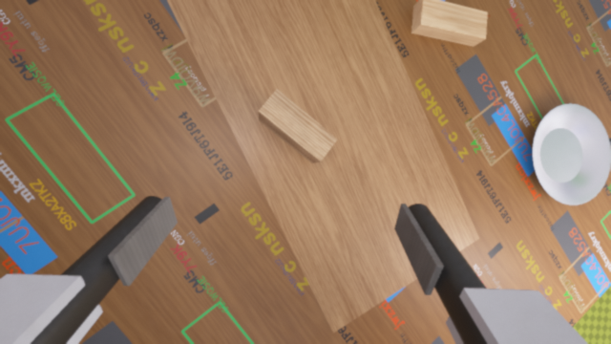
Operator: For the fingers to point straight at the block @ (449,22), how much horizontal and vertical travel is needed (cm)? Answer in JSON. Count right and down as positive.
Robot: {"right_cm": 19.6, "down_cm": -10.0}
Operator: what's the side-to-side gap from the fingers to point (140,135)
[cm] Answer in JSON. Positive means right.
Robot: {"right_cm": -17.6}
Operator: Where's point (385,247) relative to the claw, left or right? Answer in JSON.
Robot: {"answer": "right"}
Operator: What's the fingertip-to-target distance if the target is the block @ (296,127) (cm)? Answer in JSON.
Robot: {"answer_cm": 14.7}
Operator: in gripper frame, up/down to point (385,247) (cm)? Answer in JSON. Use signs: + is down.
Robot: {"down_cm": 16.2}
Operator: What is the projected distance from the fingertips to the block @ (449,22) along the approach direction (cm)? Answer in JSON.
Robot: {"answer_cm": 27.9}
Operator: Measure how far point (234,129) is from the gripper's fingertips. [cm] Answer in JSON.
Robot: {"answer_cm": 19.1}
